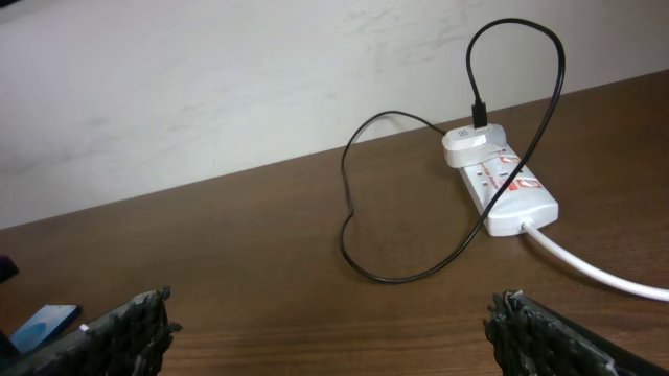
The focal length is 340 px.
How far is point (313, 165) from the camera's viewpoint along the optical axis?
590mm

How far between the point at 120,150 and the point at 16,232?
14.65 inches

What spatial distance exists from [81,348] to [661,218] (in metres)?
0.394

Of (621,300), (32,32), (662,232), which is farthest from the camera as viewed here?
(32,32)

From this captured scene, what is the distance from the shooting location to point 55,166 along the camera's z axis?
2.342 ft

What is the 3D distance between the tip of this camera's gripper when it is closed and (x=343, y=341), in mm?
204

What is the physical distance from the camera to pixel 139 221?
2.015ft

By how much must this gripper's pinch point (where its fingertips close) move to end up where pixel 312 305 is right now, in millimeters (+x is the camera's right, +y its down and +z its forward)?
(-18, 77, 225)

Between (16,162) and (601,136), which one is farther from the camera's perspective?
(16,162)

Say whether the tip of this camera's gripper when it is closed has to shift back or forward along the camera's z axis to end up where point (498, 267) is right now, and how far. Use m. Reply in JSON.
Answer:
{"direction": "forward", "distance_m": 0.197}

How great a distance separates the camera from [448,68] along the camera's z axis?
533 millimetres

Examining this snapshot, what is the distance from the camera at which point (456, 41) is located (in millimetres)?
514

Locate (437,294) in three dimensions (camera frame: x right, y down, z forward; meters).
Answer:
(0.090, 0.091, 0.288)

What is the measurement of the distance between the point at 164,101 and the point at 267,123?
19.2 cm

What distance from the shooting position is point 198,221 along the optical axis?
54.3 cm

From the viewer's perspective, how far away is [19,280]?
21.98 inches

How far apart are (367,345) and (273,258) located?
17.0 cm

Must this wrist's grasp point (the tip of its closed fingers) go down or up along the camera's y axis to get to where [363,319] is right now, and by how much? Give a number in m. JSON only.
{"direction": "down", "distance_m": 0.078}

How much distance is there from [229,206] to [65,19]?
0.423 metres

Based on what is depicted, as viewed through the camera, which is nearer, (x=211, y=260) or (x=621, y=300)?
(x=621, y=300)

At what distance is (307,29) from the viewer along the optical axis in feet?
1.738

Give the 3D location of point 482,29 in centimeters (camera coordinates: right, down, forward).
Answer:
(21.6, -22.5, 48.1)

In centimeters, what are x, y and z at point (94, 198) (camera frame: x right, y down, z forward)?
(-52.6, 2.6, 74.7)

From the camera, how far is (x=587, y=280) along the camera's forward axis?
0.844 feet

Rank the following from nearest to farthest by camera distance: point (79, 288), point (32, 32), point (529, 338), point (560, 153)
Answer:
point (529, 338), point (560, 153), point (79, 288), point (32, 32)

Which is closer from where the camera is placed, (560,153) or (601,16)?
(560,153)

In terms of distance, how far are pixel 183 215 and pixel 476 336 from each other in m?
0.494
